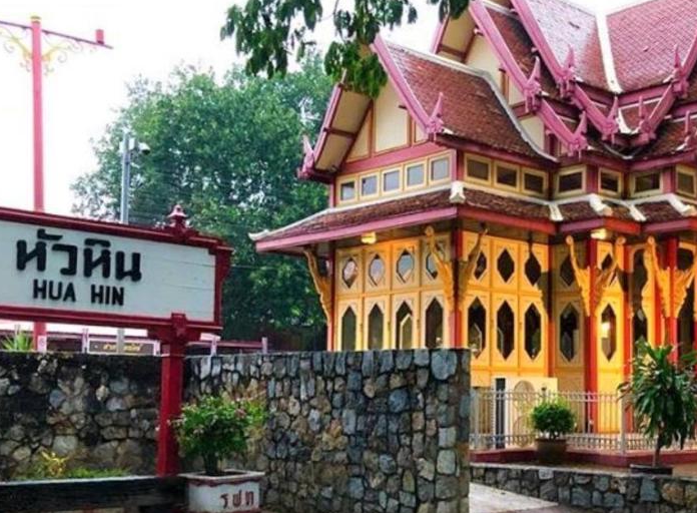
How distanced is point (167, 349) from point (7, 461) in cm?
313

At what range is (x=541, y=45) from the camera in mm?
20425

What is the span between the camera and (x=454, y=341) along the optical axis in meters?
17.5

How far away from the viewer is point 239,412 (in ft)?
40.6

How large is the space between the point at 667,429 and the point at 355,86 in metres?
8.10

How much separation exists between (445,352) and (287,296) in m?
27.3

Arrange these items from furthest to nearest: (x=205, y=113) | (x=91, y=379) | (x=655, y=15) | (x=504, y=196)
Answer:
(x=205, y=113) > (x=655, y=15) > (x=504, y=196) > (x=91, y=379)

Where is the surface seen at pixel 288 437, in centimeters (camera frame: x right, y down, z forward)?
(-80, 245, 1315)

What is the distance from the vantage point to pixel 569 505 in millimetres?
13533

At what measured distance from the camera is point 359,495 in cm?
1194

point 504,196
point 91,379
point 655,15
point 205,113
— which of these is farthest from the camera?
point 205,113

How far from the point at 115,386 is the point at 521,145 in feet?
30.0

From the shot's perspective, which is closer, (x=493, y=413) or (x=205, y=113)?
(x=493, y=413)

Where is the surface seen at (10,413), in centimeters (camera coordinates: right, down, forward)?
(-473, 222, 1408)

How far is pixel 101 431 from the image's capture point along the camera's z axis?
14.8 metres

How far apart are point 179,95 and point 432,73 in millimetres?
22833

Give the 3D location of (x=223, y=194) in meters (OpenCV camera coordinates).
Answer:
(-5.05, -2.49, 40.71)

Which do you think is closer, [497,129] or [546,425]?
[546,425]

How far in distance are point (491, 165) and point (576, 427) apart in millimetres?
5452

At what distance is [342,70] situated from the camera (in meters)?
7.30

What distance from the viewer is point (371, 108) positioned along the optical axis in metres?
20.9

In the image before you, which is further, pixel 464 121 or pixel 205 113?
pixel 205 113

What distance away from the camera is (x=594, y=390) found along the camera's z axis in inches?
711
